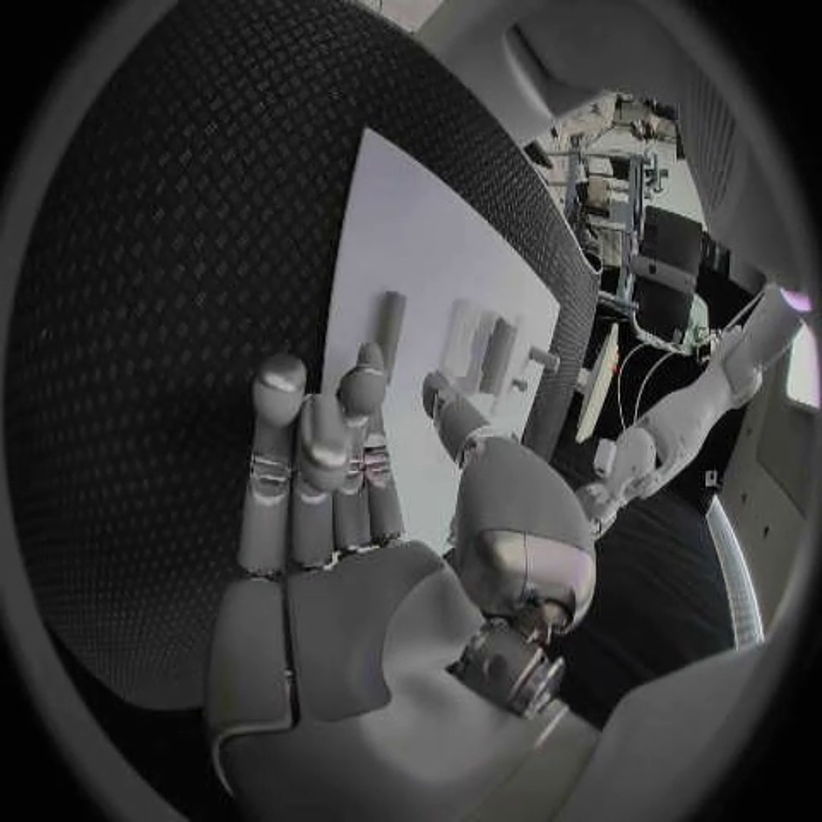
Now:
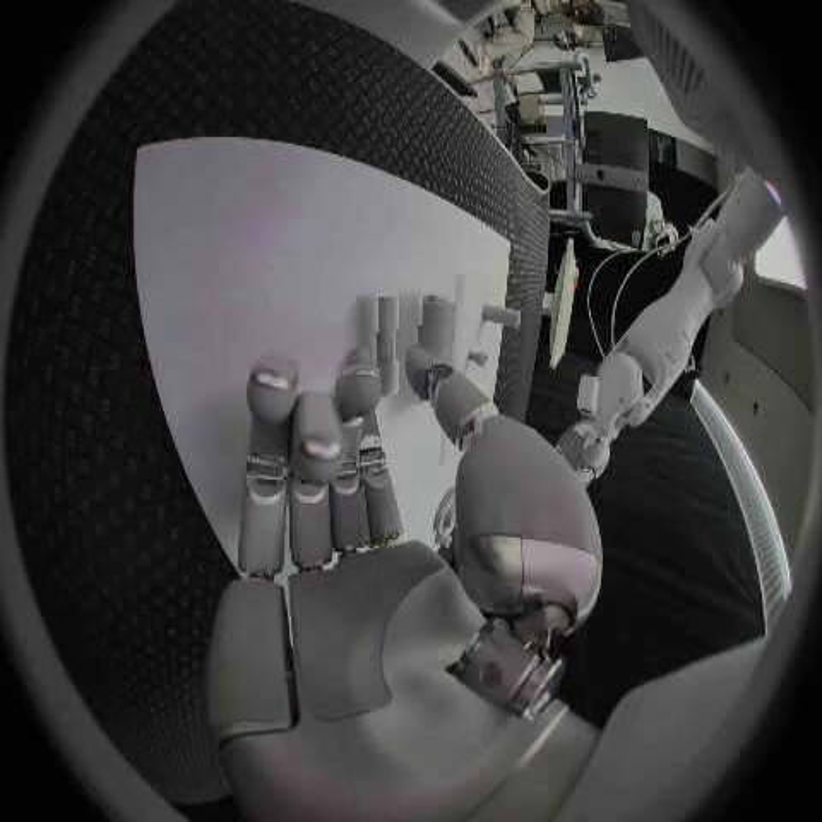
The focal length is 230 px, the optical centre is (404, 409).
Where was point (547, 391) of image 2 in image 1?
[567, 468]
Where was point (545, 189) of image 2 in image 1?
[598, 270]
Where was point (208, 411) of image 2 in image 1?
[352, 316]
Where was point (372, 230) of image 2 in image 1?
[472, 258]
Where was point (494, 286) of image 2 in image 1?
[540, 336]
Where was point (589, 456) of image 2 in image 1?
[598, 512]
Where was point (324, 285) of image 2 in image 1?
[440, 279]
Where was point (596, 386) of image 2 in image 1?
[613, 450]
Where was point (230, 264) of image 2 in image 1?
[395, 235]
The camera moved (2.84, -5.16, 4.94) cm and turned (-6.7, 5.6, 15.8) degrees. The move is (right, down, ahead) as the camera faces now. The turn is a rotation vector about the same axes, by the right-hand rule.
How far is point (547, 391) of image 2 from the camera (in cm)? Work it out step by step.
Match in image 1: (567, 468)
Lens distortion: too large to triangulate
Estimated depth ≈ 174.1 cm
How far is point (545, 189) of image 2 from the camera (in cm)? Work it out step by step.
Match in image 1: (598, 270)
Lens distortion: too large to triangulate
Estimated depth ≈ 36.6 cm
